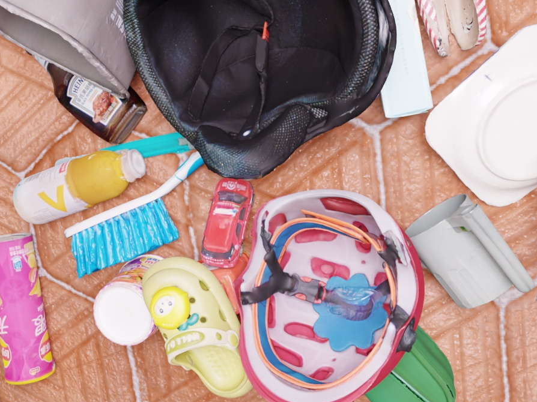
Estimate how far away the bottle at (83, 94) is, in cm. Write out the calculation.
Endpoints: (33, 54), (133, 130)
Physical size ≈ 16.5 cm
Size in the image = √((133 - 33)² + (130 - 54)²) = 126 px
Focal length ≈ 550 px
Depth = focal length × physical size / size in the image = 550 × 16.5 / 126 = 72.0 cm
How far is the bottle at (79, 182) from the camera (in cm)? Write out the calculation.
Endpoints: (14, 208), (144, 159)
Physical size ≈ 18.4 cm
Size in the image = √((144 - 14)² + (208 - 159)²) = 139 px
Depth = focal length × physical size / size in the image = 550 × 18.4 / 139 = 72.8 cm
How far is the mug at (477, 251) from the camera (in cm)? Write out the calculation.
Endpoints: (431, 208), (496, 297)
Physical size ≈ 12.0 cm
Size in the image = √((496 - 431)² + (297 - 208)²) = 110 px
Depth = focal length × physical size / size in the image = 550 × 12.0 / 110 = 60.0 cm
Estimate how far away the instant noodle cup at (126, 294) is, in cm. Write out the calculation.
Endpoints: (134, 258), (133, 345)
Physical size ≈ 11.5 cm
Size in the image = √((134 - 133)² + (345 - 258)²) = 87 px
Depth = focal length × physical size / size in the image = 550 × 11.5 / 87 = 72.7 cm
